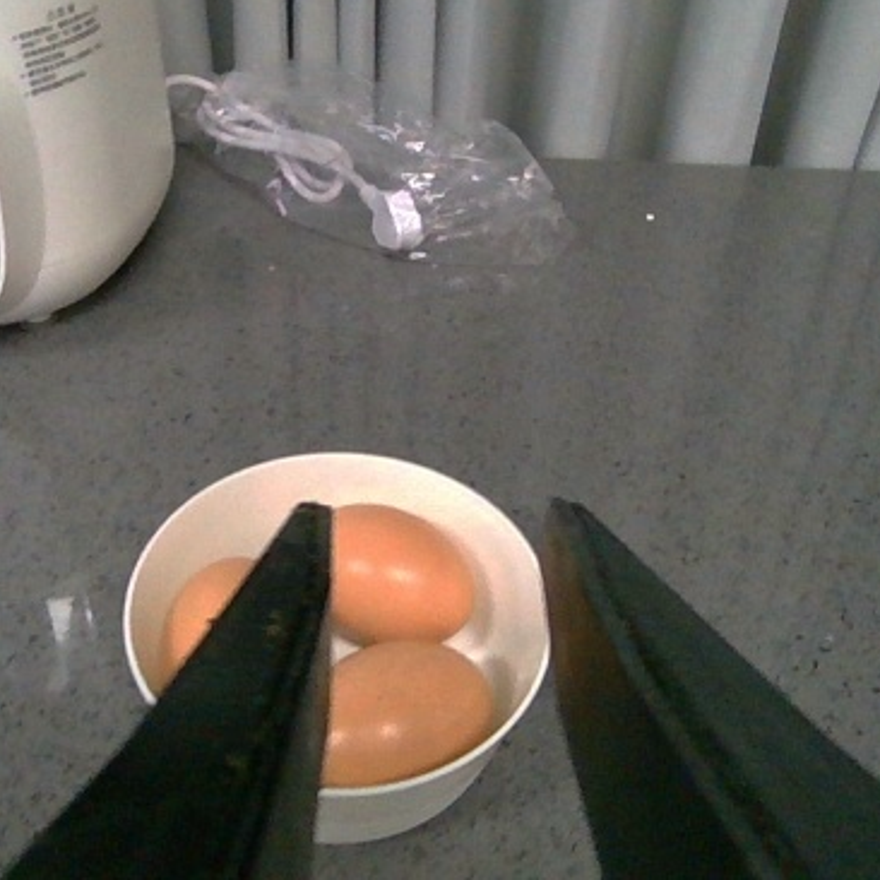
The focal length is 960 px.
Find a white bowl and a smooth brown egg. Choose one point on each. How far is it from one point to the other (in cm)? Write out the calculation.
White bowl: at (234, 518), depth ≈ 30.3 cm
Smooth brown egg: at (412, 705), depth ≈ 24.1 cm
Gap in the image plane ≈ 6.2 cm
Depth gap = 30.3 - 24.1 = 6.2 cm
Total distance = √(gap in the image plane² + depth gap²) = √(6.2² + 6.2²) = 8.8 cm
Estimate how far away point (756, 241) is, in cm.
55.8
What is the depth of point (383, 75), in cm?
63.6
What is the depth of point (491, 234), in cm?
52.7
